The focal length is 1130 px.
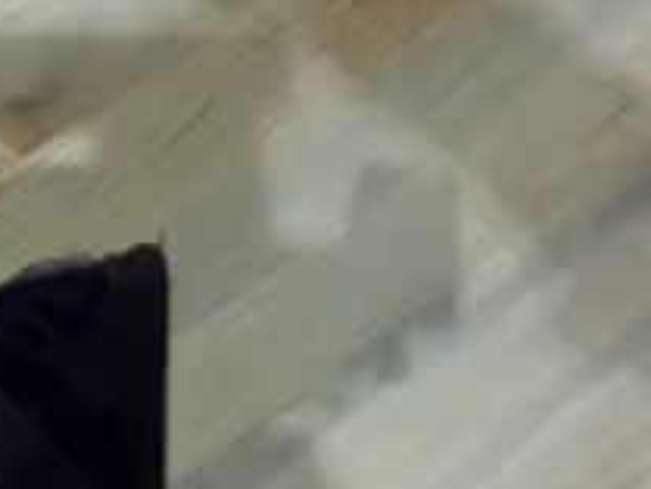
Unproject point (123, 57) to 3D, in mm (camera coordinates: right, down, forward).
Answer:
(-78, -72, 429)

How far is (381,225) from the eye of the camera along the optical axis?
1.507 ft

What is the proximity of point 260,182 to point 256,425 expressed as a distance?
0.315 feet

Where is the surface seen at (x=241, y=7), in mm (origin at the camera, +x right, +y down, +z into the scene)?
(-33, -93, 440)

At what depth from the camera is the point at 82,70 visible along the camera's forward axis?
42.5 centimetres

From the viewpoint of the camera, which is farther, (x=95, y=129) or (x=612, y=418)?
(x=612, y=418)

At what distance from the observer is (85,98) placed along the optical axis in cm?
42.6

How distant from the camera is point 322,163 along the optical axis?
452 millimetres

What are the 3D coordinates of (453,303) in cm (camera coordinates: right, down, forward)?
(5.0, 2.3, 46.9)

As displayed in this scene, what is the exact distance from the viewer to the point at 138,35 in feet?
1.411

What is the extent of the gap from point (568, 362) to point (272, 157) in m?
0.149

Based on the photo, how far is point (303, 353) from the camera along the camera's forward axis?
0.455 m

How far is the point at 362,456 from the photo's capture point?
0.464m

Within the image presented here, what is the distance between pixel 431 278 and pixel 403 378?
0.041m

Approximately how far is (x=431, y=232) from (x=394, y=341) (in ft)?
0.151

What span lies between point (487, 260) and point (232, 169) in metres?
0.111

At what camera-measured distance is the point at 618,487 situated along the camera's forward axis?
492 millimetres

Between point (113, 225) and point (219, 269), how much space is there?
0.148ft

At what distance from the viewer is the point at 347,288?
45.7 centimetres
